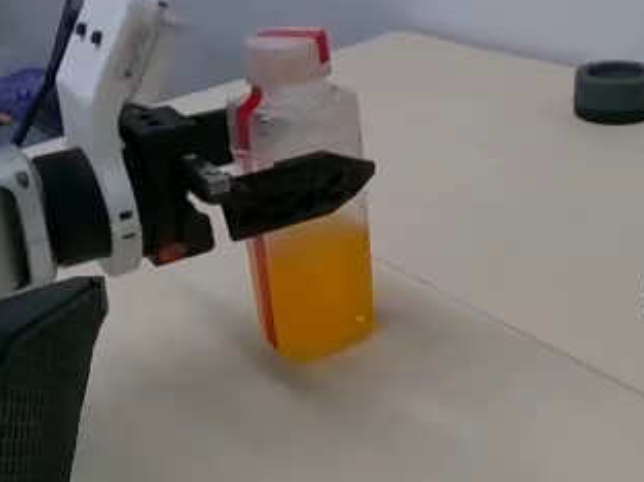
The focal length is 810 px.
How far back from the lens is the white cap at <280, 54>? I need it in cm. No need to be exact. Roughly 35 centimetres.
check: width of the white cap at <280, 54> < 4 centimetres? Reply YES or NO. YES.
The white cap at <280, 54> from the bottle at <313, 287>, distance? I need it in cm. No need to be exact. Roughly 11 centimetres.
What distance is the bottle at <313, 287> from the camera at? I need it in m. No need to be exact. Roughly 0.39 metres.
